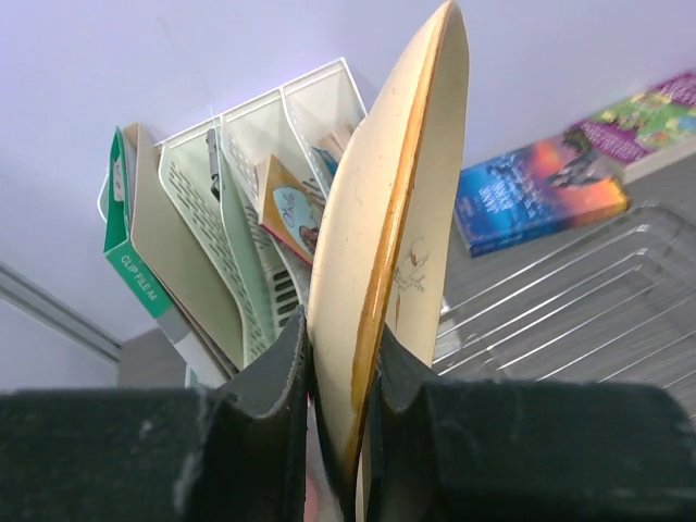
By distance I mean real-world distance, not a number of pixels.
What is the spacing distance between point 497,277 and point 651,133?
0.978 feet

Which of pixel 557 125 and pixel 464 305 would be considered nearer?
pixel 464 305

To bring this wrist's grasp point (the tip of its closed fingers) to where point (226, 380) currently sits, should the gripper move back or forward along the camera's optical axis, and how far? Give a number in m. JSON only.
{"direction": "forward", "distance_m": 0.341}

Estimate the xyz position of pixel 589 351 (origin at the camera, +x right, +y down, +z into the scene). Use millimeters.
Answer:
(261, 96, 459)

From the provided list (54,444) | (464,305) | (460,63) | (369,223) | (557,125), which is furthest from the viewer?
(557,125)

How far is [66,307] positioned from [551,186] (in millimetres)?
742

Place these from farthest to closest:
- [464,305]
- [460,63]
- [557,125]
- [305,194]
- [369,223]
[557,125]
[305,194]
[464,305]
[460,63]
[369,223]

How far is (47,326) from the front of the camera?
2.070 ft

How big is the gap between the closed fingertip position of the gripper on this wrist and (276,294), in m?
0.53

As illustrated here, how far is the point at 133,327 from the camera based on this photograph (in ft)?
2.38

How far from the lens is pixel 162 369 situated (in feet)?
2.17

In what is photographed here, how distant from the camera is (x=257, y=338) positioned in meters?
0.55

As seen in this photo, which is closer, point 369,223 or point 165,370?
point 369,223

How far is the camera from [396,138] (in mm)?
93

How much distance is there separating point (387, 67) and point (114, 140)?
1.079ft

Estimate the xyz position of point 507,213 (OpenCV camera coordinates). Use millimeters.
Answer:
(216, -68, 581)

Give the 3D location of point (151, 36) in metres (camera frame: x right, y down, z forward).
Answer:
(-0.207, -0.238, 0.443)

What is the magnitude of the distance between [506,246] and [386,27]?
31.3 cm

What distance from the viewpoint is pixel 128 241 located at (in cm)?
33.4

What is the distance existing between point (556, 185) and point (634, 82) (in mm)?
217

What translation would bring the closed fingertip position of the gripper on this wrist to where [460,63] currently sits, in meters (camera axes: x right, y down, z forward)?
(0.045, -0.092, 0.008)

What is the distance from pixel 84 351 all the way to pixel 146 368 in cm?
10.5

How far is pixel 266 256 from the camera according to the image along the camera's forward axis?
0.67 m

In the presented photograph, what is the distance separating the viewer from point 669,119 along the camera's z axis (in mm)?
584

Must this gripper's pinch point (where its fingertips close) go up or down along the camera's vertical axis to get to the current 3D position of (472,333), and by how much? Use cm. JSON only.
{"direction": "down", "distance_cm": 6.7}

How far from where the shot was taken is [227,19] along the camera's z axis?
1.474 feet

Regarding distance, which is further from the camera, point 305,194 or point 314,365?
point 305,194
